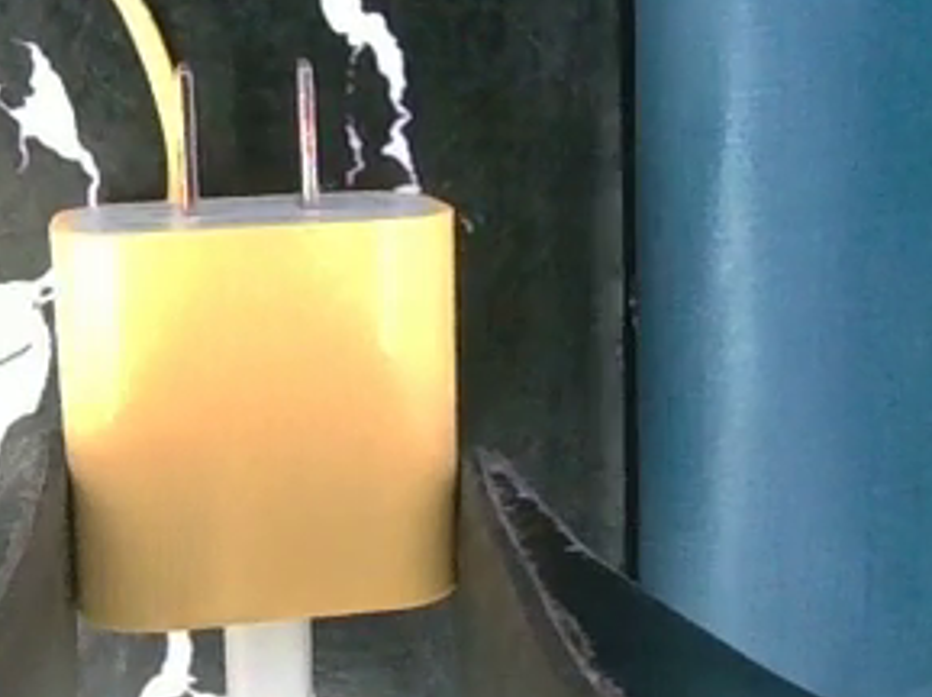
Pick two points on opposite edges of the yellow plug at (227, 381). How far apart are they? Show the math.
True span ~ 4.0 cm
Edge pixels: (61, 385), (452, 377)
Span in the image = sqrt((452 - 61)**2 + (385 - 377)**2) = 391 px
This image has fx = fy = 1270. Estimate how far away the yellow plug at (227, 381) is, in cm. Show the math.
Distance from the camera = focal length * true span / span in the image = 1270 * 4.0 / 391 = 13.0 cm
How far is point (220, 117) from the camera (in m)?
0.15
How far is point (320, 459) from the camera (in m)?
0.13
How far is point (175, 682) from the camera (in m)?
0.16
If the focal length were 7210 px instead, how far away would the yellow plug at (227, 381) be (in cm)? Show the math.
Distance from the camera = focal length * true span / span in the image = 7210 * 4.0 / 391 = 73.8 cm
